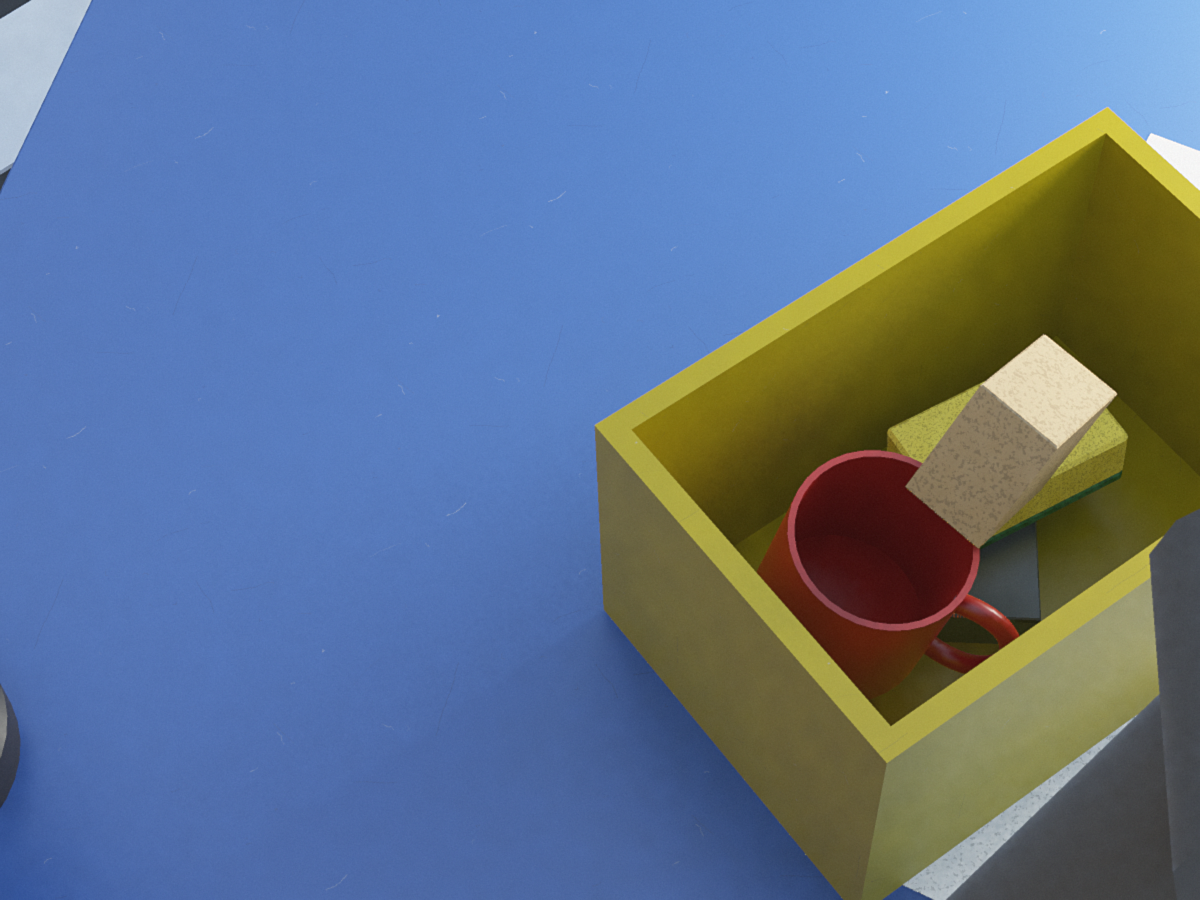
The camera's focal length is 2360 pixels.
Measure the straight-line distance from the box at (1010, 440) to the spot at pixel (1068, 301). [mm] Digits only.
236
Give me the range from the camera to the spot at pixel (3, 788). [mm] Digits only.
1117
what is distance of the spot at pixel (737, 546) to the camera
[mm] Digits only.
1188
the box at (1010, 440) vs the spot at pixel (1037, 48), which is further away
spot at pixel (1037, 48)
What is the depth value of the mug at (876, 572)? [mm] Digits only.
1136
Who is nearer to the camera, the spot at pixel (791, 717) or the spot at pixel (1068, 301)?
spot at pixel (791, 717)
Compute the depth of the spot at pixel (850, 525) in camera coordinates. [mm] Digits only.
1131
